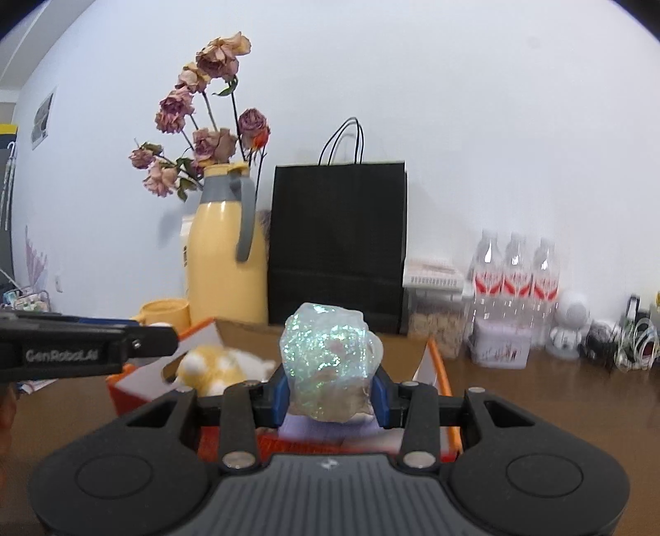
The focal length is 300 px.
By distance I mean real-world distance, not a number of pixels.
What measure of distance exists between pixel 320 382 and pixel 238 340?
36.0cm

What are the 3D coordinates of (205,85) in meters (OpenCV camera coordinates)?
(-0.248, -0.421, 0.463)

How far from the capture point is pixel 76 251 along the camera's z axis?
99.6 centimetres

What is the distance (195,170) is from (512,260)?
625 millimetres

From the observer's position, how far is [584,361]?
0.45 meters

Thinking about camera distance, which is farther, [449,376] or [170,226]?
[170,226]

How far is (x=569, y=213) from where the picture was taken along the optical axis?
48.0 centimetres

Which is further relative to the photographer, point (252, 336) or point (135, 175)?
point (135, 175)

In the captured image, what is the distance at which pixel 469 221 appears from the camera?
55.8cm

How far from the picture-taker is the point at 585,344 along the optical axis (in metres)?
0.47

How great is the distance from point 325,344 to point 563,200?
2.081ft

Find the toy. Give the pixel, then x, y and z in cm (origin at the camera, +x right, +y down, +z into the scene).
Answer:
(215, 369), at (-10.4, 6.5, 25.8)

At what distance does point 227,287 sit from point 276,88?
0.51m

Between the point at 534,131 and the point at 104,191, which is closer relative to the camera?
the point at 534,131

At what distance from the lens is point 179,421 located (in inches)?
2.67

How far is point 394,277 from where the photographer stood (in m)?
0.51

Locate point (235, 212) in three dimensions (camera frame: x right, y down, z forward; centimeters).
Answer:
(-14.7, -13.3, 44.8)

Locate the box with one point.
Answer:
(439, 371)

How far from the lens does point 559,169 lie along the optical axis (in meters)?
0.47
